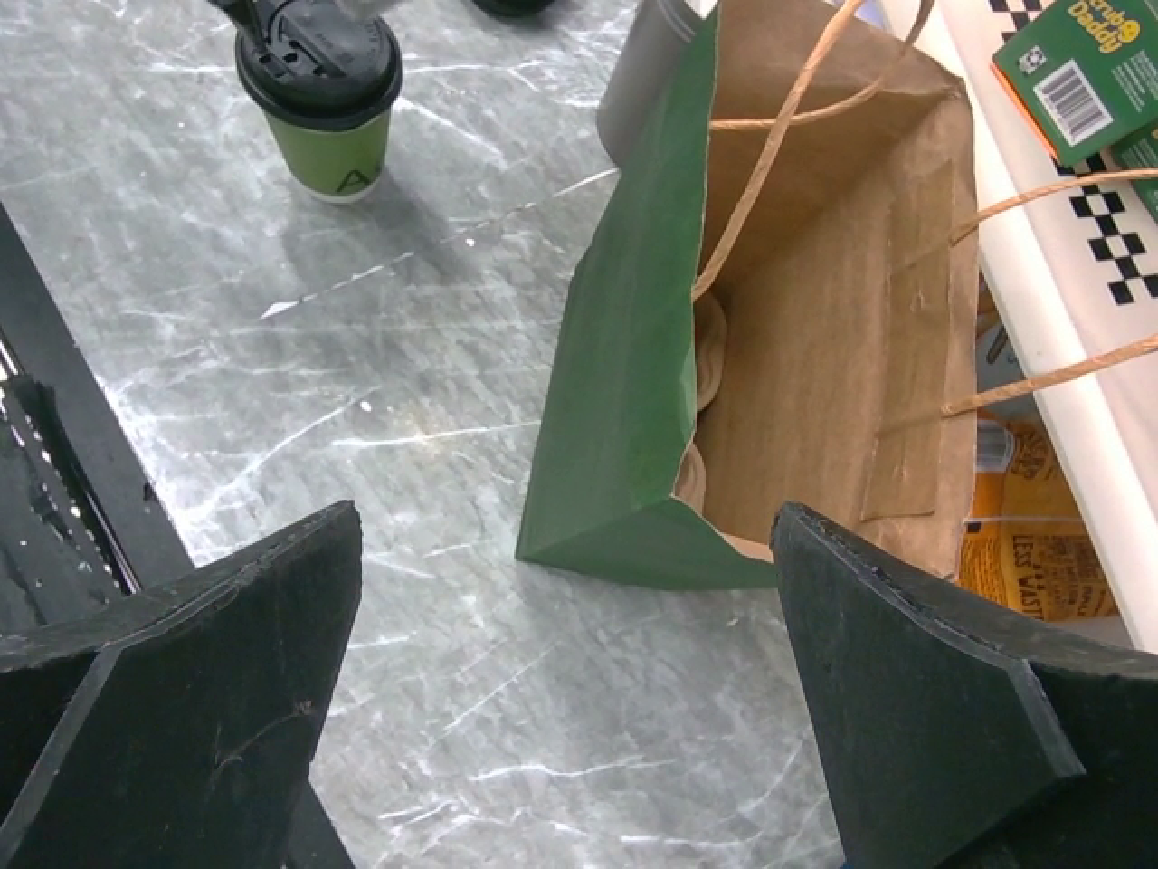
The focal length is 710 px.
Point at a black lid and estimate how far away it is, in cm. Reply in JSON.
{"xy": [328, 71], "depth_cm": 39.2}
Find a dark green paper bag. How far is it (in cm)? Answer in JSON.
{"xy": [845, 294], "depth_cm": 35.6}
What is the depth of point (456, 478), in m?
0.474
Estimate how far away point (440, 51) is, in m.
0.548
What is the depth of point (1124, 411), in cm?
33.3
